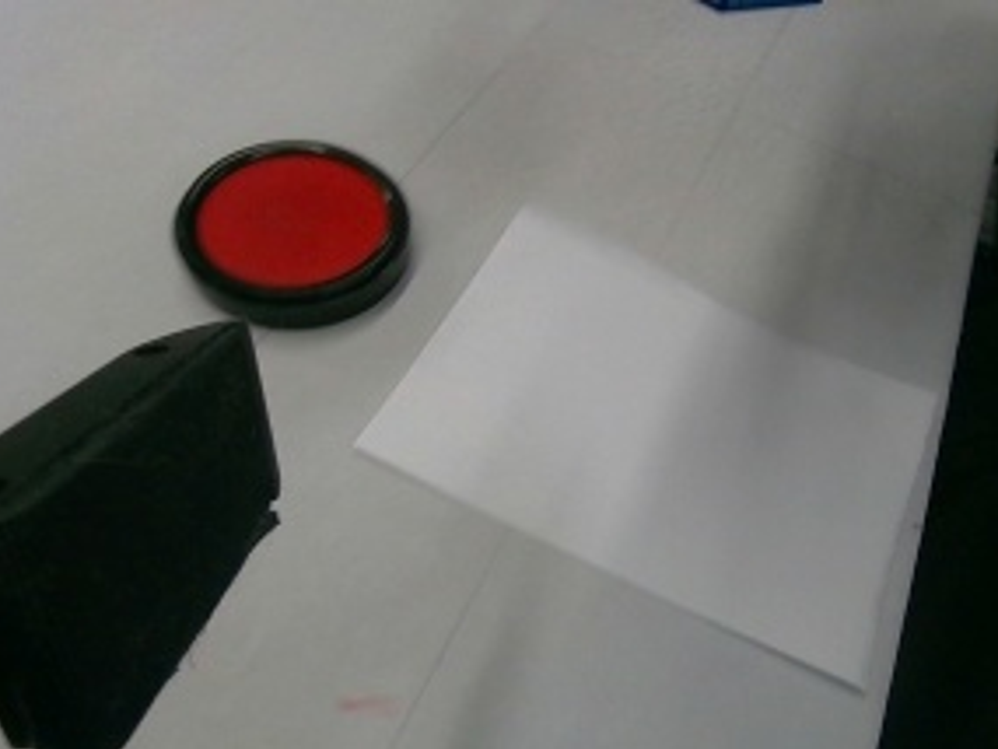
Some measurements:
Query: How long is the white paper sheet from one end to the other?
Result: 149 mm
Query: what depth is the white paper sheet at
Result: 223 mm
